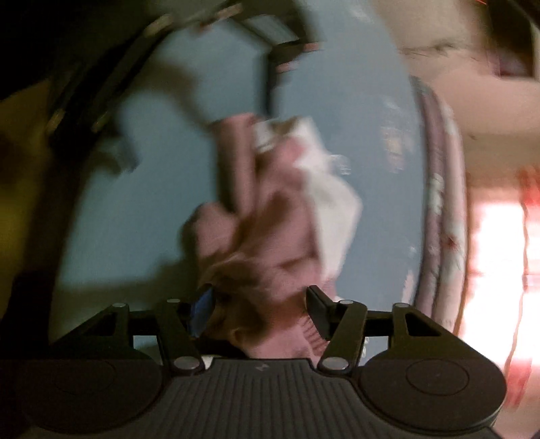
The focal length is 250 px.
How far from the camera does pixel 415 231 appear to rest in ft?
2.60

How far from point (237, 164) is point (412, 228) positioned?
0.76 m

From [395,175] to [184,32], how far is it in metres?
0.60

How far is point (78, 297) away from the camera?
0.14 metres

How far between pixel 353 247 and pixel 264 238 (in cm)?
28.3

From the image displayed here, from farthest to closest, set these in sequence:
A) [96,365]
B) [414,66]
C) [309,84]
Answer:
[414,66]
[309,84]
[96,365]

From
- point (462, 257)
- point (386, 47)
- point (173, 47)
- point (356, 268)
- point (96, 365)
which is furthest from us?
point (462, 257)

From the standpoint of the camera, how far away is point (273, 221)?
0.639ft

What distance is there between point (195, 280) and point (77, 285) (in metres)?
0.10

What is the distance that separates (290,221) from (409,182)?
0.73 m

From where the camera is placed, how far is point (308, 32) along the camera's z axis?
0.422ft

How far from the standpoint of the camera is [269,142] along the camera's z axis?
0.22 meters

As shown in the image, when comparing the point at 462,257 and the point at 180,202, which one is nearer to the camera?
the point at 180,202

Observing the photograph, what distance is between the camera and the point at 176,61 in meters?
0.18

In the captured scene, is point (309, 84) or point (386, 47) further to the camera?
point (386, 47)

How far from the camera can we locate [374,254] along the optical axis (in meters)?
0.49

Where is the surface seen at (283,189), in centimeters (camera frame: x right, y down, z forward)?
(1.8, -3.6, 21.4)

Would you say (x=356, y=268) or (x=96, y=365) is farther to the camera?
(x=356, y=268)

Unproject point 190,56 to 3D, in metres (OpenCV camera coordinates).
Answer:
(-0.069, -0.168, 0.194)

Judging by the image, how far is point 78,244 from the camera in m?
0.14

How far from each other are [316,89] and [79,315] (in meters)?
0.39

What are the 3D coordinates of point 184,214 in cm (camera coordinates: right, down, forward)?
(-6.5, -1.5, 20.6)

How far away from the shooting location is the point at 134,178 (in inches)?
6.83
